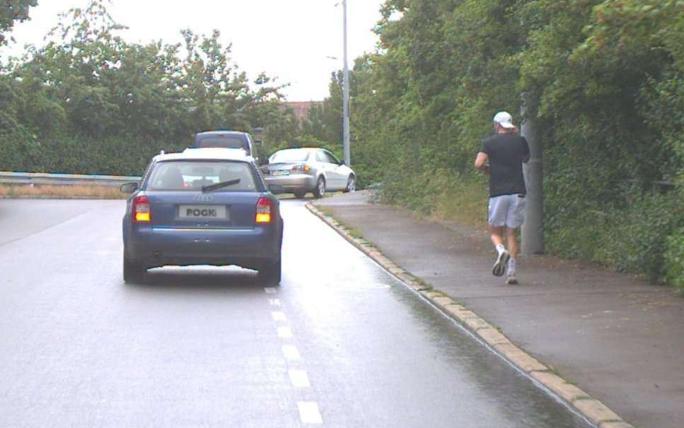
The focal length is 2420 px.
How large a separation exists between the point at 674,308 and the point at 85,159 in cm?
5823

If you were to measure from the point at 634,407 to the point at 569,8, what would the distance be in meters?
12.8

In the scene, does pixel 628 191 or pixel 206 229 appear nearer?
pixel 206 229

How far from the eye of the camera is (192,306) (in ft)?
74.1

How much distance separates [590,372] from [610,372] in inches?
5.2

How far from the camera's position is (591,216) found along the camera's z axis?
32.6 m

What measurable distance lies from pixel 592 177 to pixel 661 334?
15.0m

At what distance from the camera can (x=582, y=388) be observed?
1496cm

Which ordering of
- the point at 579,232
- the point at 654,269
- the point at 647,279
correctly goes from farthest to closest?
the point at 579,232, the point at 647,279, the point at 654,269

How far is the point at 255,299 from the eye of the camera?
23884 mm

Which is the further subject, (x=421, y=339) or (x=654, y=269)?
(x=654, y=269)

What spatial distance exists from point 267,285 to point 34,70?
49783 mm

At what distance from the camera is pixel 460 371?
16.5m

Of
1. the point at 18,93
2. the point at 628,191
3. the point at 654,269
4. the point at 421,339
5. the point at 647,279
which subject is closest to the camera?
the point at 421,339

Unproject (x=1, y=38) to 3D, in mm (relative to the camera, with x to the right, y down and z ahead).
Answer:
(-9448, -4816, 66609)

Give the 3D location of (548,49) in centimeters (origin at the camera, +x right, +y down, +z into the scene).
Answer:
(255, -201, 2990)

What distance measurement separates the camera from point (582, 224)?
3245 cm

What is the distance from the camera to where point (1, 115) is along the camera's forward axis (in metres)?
74.6

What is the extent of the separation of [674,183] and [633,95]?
1.21m

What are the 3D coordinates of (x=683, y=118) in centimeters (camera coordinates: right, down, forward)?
(346, -96, 2467)

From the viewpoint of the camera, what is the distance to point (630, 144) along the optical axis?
27595mm

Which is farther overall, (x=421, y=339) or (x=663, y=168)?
(x=663, y=168)

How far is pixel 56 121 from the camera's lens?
78.1 metres
